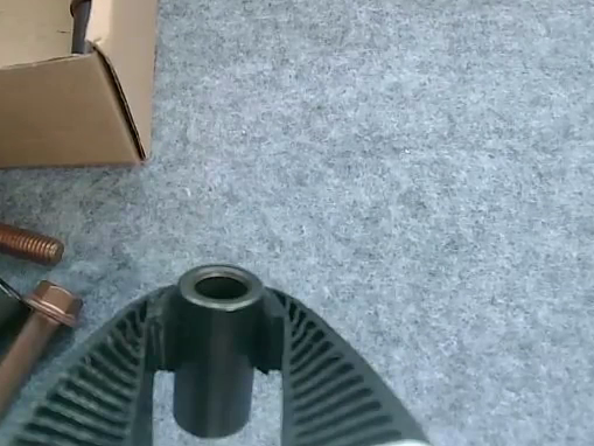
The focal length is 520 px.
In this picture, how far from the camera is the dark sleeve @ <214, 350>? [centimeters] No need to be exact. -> 11 cm
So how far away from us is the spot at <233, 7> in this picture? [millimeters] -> 235 mm
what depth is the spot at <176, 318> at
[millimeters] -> 113 mm
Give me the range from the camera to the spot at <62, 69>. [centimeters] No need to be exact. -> 14 cm
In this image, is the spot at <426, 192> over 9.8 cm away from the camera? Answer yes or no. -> yes
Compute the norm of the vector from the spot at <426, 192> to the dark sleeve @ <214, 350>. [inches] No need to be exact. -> 5 in
